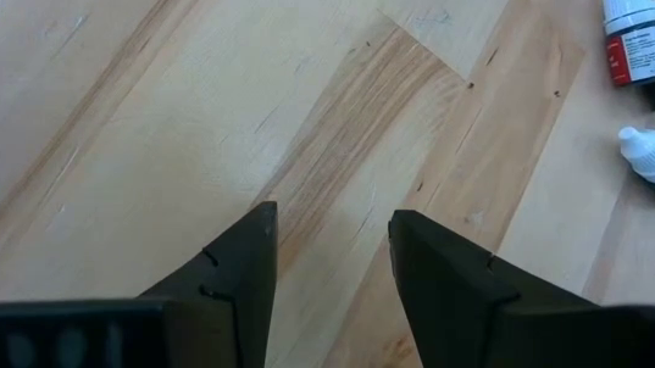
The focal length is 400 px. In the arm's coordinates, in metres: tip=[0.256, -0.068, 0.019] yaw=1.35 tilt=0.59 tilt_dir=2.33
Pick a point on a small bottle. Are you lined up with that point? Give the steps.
Small bottle: pixel (636, 40)
Spot straight below the gripper: (315, 219)
Offset right in the picture ~ 0.128 m
Offset up in the picture ~ 0.070 m
Picture right, in the arm's axes = (cos(yaw), sin(yaw)) = (cos(1.35), sin(1.35)) = (0.219, 0.976)
Picture up, in the arm's axes = (-sin(yaw), cos(yaw)) = (-0.976, 0.219)
Move = offset right * picture right + offset up * picture up = 0.128 * (0.219, 0.976) + 0.070 * (-0.976, 0.219) = (-0.040, 0.140) m
Goal = tip + move = (0.256, -0.068) + (-0.040, 0.140) = (0.216, 0.072) m
Distance to move = sqrt((-0.040)**2 + 0.140**2) = 0.146 m
Lined up (within 0.02 m)? 0.146 >= 0.02, so no
